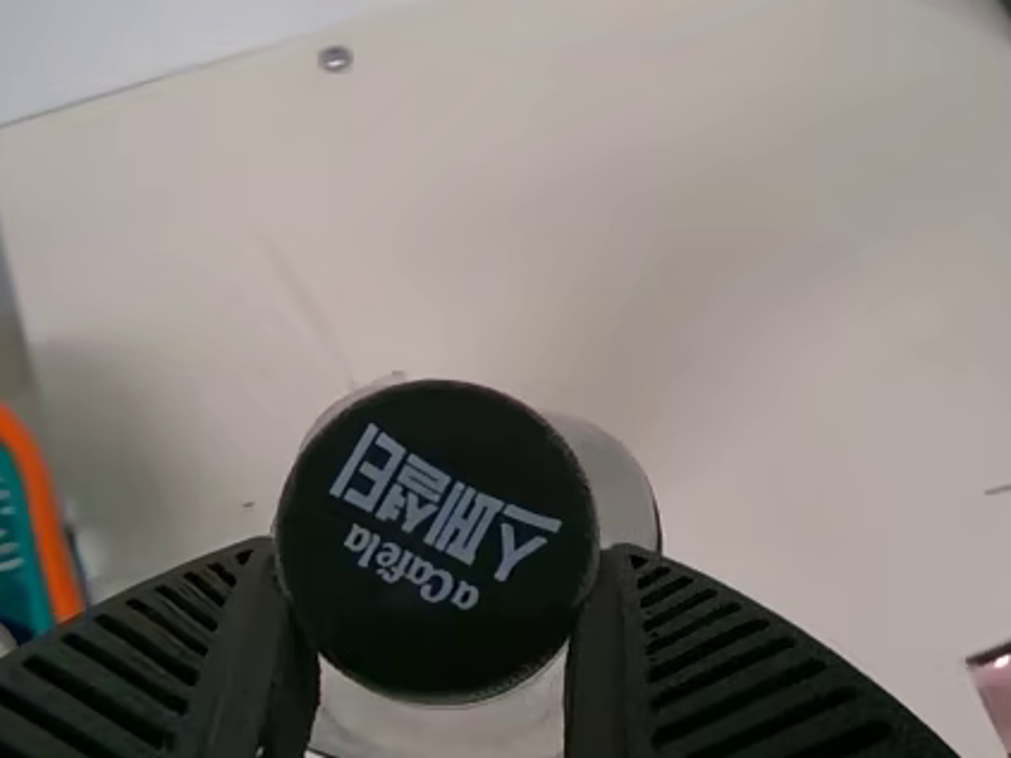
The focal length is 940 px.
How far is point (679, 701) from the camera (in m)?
0.09
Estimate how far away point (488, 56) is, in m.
0.44
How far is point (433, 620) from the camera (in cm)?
10.7
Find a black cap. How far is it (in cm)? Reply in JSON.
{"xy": [436, 529], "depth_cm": 10.9}
